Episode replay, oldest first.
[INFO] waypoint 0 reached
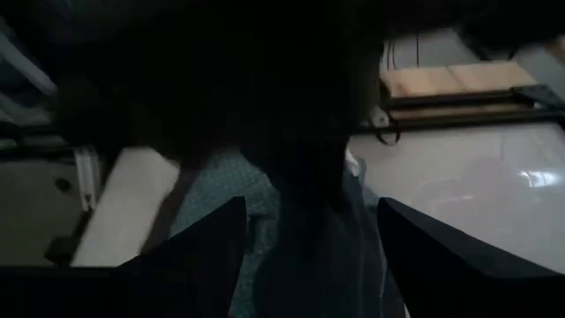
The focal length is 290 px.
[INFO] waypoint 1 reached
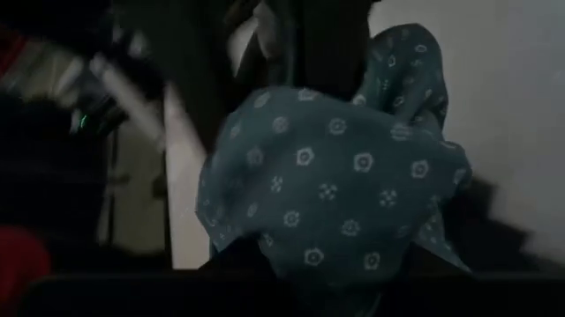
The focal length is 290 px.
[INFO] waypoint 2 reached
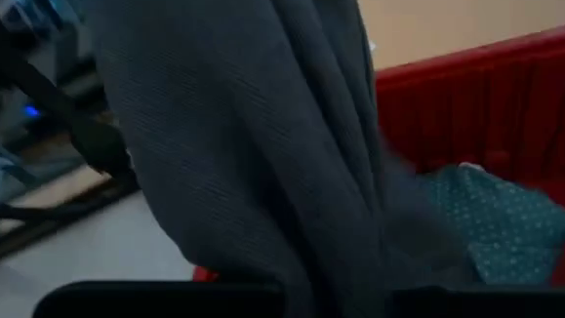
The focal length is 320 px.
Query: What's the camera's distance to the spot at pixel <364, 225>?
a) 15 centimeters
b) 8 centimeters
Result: b
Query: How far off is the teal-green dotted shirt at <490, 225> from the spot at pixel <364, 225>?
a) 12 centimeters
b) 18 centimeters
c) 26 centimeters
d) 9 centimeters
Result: c
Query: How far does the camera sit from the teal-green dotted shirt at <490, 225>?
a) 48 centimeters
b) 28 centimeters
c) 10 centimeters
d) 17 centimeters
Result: b
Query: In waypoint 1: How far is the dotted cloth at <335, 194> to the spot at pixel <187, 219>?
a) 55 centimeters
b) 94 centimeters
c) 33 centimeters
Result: c
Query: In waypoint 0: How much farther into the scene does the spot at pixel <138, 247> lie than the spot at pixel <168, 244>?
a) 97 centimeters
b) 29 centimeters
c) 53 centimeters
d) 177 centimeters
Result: b
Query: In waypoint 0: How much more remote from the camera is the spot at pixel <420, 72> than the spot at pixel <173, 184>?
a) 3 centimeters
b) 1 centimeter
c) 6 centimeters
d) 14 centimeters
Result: d
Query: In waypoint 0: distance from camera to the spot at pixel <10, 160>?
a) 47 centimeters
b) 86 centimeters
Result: a
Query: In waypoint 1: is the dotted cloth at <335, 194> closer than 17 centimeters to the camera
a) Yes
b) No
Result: a
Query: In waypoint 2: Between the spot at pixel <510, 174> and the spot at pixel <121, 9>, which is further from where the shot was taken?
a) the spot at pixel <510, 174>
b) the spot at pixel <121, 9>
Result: a
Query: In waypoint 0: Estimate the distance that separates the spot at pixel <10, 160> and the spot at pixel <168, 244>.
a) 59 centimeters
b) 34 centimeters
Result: a
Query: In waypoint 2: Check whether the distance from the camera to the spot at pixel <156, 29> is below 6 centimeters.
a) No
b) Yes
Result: a
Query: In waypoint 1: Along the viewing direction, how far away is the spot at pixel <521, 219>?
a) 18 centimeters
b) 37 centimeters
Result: a
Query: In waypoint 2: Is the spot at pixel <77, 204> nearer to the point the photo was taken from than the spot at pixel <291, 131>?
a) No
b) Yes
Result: a
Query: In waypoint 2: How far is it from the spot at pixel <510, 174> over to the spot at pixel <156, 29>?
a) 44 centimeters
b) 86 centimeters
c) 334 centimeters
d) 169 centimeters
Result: a
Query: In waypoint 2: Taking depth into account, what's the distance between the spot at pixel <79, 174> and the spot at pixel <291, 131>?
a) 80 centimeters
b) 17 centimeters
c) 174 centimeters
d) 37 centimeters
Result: a
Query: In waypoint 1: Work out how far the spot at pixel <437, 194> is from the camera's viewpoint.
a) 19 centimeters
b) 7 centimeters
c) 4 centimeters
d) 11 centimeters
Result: b
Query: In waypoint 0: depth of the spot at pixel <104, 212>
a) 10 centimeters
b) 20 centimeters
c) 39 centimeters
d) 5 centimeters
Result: c
